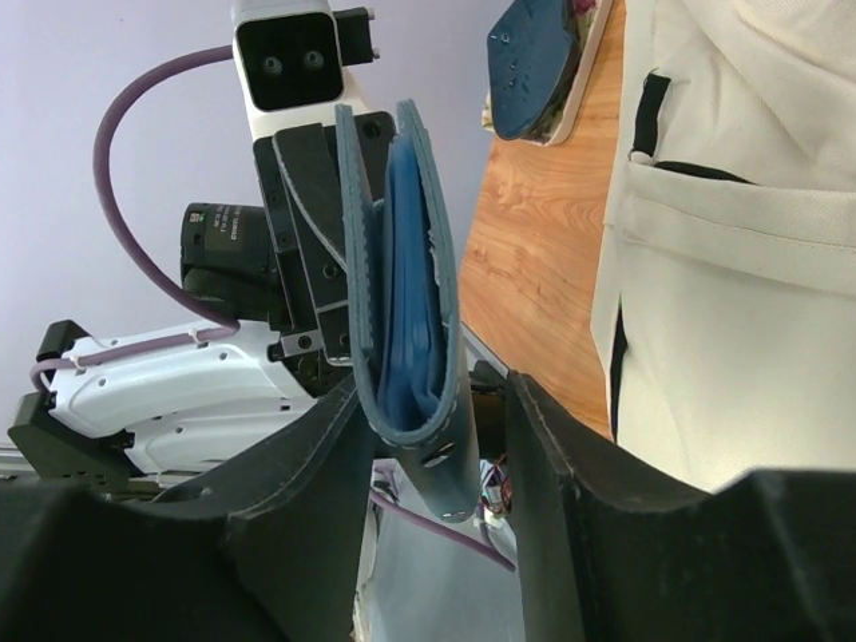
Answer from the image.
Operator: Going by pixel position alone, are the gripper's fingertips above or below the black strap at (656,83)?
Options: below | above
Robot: below
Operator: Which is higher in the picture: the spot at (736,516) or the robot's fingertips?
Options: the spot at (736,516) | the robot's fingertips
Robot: the robot's fingertips
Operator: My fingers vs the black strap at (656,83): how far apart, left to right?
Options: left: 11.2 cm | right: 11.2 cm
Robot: right: 11.2 cm
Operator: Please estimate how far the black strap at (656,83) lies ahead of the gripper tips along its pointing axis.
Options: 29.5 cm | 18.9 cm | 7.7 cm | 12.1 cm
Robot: 18.9 cm
